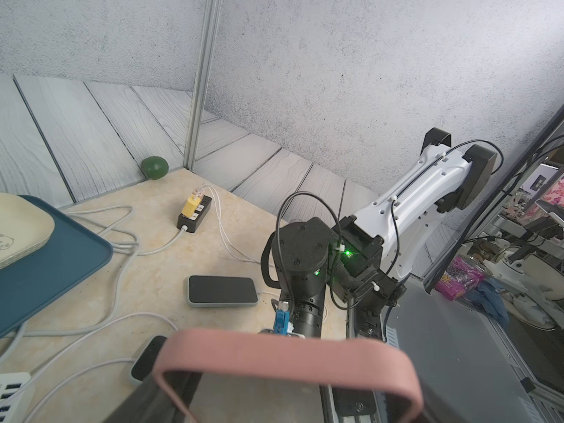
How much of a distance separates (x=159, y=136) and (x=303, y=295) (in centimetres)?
71.2

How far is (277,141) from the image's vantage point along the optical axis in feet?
2.94

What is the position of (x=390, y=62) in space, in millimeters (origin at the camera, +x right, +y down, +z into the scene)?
(314, -403, 713)

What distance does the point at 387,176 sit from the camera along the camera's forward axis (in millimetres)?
839

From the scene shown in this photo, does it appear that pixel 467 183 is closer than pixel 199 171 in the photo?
Yes

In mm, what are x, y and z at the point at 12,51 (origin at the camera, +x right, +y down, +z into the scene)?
(-472, -262, 413)

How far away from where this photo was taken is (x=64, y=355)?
11.90 inches

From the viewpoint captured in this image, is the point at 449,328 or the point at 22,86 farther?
the point at 449,328

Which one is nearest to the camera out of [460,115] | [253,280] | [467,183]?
[467,183]

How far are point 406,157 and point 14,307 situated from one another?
3.152 ft

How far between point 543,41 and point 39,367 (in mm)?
1155

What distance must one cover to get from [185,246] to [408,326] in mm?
580

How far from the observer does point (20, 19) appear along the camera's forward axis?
1.369 ft

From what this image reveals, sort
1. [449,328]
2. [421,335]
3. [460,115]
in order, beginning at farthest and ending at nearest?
[460,115] > [449,328] > [421,335]

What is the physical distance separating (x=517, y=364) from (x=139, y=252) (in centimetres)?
100.4

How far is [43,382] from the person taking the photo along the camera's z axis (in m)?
0.27

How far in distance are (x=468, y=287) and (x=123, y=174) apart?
1.18 meters

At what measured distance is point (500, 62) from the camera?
653 millimetres

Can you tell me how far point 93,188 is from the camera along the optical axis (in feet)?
1.89

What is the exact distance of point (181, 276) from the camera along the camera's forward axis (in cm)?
46.8

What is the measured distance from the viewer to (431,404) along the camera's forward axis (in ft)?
0.20

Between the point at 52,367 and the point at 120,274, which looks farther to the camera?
the point at 120,274

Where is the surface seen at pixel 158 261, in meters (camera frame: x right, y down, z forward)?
(-0.254, 0.096, 0.475)
